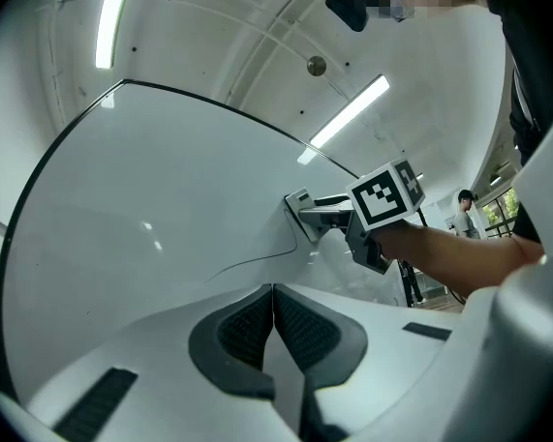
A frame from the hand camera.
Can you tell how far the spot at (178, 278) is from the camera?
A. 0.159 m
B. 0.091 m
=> A
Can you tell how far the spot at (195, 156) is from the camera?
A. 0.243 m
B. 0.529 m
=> A
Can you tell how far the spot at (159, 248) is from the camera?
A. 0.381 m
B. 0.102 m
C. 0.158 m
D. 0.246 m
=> C
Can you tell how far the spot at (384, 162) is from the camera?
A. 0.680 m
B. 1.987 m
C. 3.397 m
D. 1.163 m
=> C
